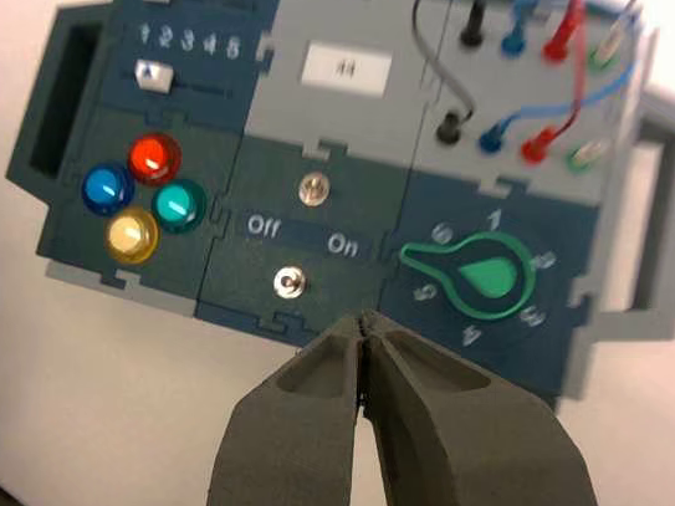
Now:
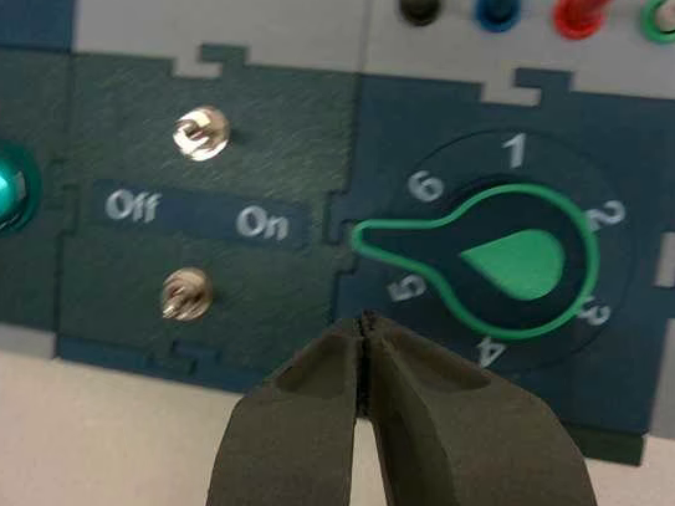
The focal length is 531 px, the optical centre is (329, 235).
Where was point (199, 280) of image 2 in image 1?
[299, 274]
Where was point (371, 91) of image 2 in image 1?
[415, 179]
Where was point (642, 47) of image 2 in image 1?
[566, 173]
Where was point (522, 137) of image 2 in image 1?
[499, 212]
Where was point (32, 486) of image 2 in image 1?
[110, 444]
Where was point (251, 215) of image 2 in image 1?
[336, 240]
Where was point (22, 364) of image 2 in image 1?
[123, 345]
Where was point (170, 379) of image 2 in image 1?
[268, 337]
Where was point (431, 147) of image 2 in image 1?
[447, 213]
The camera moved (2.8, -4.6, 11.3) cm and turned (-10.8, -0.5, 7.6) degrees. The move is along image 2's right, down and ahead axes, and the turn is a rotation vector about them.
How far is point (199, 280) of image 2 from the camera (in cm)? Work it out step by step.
Same point in image 1: (299, 274)
Lens distortion: small
Without the rotation = (299, 274) rotated by (10.8, 0.5, -7.6) degrees = (302, 177)
Parallax in x = 302 − 199 = 103 px
Pixels from centre = 302 − 329 = -27 px
Depth = (focal length × move right − pixels from centre × move ahead) ÷ parallax = (531 × 2.8 − (-27) × 11.3) ÷ 103 = (1486.8 − (-305.1)) ÷ 103 = 1791.9 ÷ 103 = 17.4 cm
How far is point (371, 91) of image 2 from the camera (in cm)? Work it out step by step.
Same point in image 1: (415, 179)
Lens distortion: small
Without the rotation = (415, 179) rotated by (10.8, 0.5, -7.6) degrees = (408, 63)
Parallax in x = 408 − 371 = 37 px
Pixels from centre = 408 − 329 = 79 px
Depth = (focal length × move right − pixels from centre × move ahead) ÷ parallax = (531 × 2.8 − 79 × 11.3) ÷ 37 = (1486.8 − 892.7) ÷ 37 = 594.1 ÷ 37 = 16.1 cm
